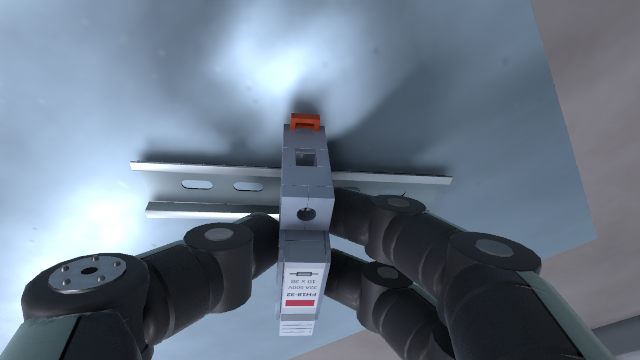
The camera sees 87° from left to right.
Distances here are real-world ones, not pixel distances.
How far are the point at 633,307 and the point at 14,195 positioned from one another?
2007mm

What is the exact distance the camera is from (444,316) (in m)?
0.095

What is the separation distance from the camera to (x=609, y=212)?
99.3 cm

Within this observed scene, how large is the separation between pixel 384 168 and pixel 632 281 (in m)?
1.643

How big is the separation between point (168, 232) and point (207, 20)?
0.120m

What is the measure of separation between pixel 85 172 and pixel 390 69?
146 millimetres

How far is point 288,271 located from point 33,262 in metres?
0.179

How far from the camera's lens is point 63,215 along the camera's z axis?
0.174m

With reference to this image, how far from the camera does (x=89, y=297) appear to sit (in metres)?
0.078

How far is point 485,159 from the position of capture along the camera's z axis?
0.554ft

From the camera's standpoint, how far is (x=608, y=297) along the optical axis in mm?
1343

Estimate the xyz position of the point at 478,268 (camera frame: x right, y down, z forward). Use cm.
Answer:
(3.9, 2.2, 8.2)

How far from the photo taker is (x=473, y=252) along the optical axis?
0.292 feet

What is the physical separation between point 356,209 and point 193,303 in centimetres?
6.5

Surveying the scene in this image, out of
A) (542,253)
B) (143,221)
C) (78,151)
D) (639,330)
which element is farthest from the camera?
(639,330)

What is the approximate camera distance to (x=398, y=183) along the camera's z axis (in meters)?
0.174

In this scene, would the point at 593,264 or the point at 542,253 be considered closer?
the point at 542,253

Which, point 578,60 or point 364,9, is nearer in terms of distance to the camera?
point 364,9

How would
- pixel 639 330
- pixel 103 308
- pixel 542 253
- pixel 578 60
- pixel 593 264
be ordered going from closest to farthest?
pixel 103 308
pixel 542 253
pixel 578 60
pixel 593 264
pixel 639 330

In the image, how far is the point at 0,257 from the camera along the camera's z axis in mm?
193

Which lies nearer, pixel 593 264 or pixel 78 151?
pixel 78 151

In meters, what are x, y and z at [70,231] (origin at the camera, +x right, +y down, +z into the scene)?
(-0.136, 0.028, 0.183)

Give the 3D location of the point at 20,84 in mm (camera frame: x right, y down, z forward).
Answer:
(-115, -37, 129)
